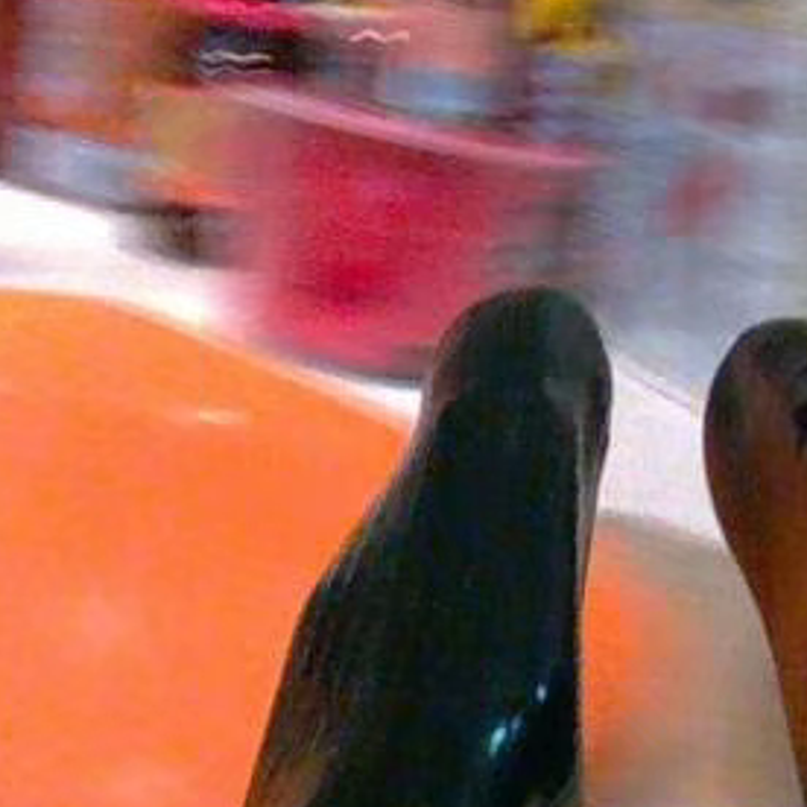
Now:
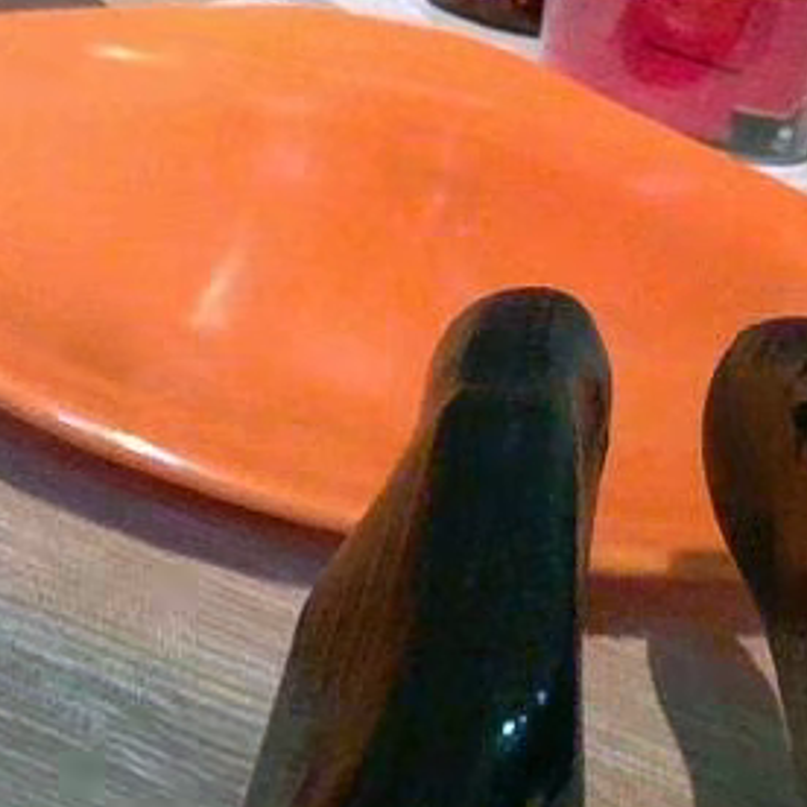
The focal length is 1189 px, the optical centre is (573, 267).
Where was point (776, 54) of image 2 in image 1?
[439, 285]
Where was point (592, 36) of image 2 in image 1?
[273, 282]
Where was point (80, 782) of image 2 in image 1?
out of view
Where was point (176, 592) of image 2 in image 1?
out of view
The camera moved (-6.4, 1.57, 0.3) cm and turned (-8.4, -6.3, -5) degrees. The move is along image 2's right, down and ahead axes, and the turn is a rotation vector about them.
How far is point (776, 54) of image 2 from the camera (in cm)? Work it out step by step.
Same point in image 1: (439, 285)
Lens distortion: small
Without the rotation = (439, 285) rotated by (8.4, 6.3, 5) degrees = (576, 104)
Disparity in x = 576 - 776 = -200 px
Pixels from centre = 576 - 573 = 3 px
Depth = (focal length · move right - pixels from centre · move ahead) / disparity = (1189 · (-6.4) - 3 · 0.3) / (-200) = (-7609.6 - 0.9) / (-200) = -7610.5 / (-200) = 38.1 cm
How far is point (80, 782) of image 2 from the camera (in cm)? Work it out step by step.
Same point in image 1: out of view, so can't triangulate
Depth ≈ 11.8 cm
